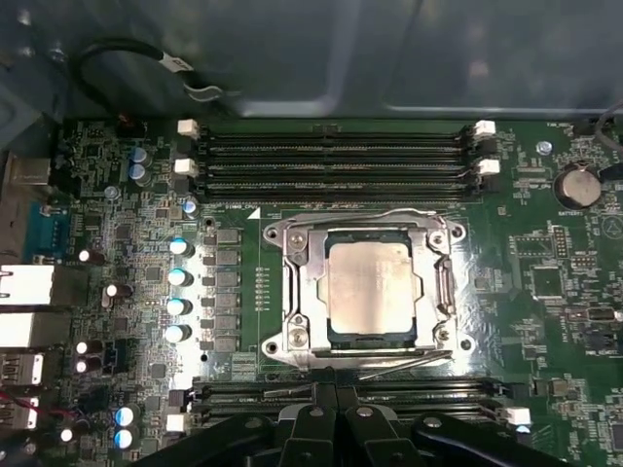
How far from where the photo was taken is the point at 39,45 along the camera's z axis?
148mm

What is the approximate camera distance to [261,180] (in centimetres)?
20.1

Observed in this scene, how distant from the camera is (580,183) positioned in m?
0.201

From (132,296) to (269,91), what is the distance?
123 mm

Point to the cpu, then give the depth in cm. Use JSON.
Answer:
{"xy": [370, 286], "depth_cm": 18.6}

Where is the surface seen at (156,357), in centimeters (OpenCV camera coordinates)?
(-7.5, 5.8, 18.5)

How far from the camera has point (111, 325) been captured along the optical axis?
18.7 cm

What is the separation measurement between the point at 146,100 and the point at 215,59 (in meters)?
0.049

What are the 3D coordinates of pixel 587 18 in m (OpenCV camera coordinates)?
(0.104, -0.082, 0.143)

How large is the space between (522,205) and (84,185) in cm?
23.2

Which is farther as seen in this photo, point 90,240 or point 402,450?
point 90,240

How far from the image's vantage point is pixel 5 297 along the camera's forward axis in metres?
0.159

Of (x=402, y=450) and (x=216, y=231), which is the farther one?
(x=216, y=231)

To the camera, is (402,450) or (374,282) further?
(374,282)

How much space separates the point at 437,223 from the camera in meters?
0.198

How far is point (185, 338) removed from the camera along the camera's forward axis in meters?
0.186

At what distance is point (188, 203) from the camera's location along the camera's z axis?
19.0cm

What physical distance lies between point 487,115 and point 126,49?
18.0 cm
